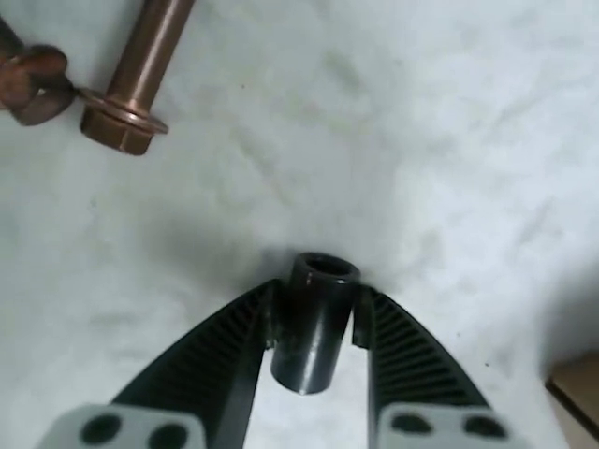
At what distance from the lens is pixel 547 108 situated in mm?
121

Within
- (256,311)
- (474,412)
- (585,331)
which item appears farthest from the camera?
(585,331)

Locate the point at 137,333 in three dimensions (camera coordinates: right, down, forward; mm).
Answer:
(-53, 38, 142)

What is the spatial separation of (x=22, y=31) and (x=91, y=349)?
9.9cm

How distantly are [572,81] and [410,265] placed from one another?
2.73 inches

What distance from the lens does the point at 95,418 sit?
0.075 m

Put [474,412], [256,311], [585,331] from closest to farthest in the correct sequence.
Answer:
[474,412] → [256,311] → [585,331]

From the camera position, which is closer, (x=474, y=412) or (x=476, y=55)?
(x=474, y=412)

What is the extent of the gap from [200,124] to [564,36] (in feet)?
0.341

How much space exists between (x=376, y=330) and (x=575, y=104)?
0.283ft

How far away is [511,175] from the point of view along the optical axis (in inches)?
5.00

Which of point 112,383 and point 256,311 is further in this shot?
point 112,383

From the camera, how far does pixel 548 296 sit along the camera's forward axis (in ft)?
0.455

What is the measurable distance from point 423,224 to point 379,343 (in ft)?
0.151

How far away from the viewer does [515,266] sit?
0.445ft

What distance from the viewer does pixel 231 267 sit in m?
0.137

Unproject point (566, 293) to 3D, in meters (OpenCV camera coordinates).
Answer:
(0.088, 0.024, 0.138)

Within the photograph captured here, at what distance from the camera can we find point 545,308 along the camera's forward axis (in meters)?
0.140

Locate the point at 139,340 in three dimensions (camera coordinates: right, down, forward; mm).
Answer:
(-52, 41, 143)

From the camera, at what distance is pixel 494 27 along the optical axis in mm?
114

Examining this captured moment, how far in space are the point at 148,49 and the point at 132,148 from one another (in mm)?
26

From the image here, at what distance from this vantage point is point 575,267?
0.445 feet
